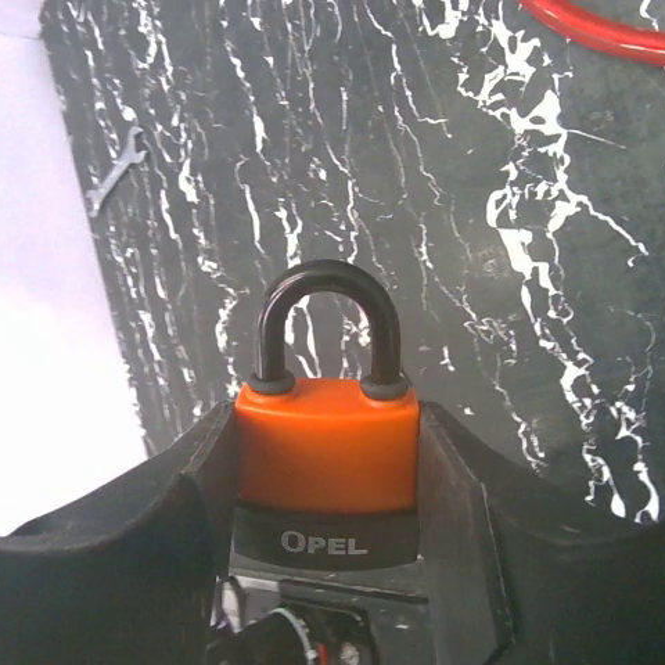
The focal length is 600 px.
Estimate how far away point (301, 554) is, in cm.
13.8
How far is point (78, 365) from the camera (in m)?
0.777
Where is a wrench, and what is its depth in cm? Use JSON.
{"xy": [132, 155], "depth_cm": 64.2}
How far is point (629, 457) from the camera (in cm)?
30.1
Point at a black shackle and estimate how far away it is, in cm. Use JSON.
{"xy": [327, 276], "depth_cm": 12.7}
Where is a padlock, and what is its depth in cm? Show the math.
Location: (323, 518)
Endpoints: (325, 570), (328, 261)
Apparent size = √((328 - 325)² + (570 - 261)²) = 309 px
True size ≈ 7.0 cm
Distance from the camera = focal length · true size / apparent size = 600 · 7.0 / 309 = 13.6 cm
